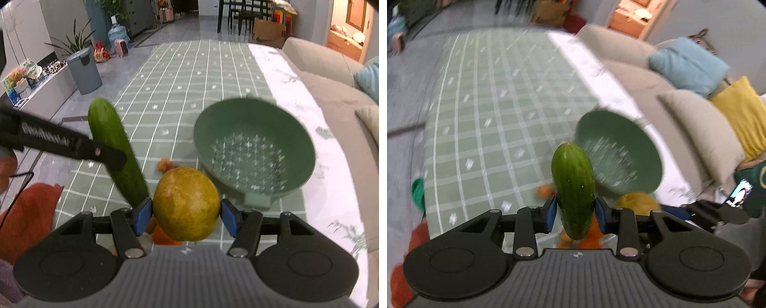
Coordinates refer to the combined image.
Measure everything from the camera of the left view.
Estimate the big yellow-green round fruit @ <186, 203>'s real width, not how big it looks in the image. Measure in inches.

2.0 inches.

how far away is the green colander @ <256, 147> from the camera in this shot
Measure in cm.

33.2 centimeters.

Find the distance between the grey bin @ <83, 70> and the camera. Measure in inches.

47.2 inches.

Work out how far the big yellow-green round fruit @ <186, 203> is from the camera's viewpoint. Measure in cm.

11.8 centimeters.

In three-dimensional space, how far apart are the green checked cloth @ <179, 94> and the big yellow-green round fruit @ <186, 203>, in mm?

400 millimeters.

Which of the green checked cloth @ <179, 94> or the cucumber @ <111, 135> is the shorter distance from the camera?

The cucumber.

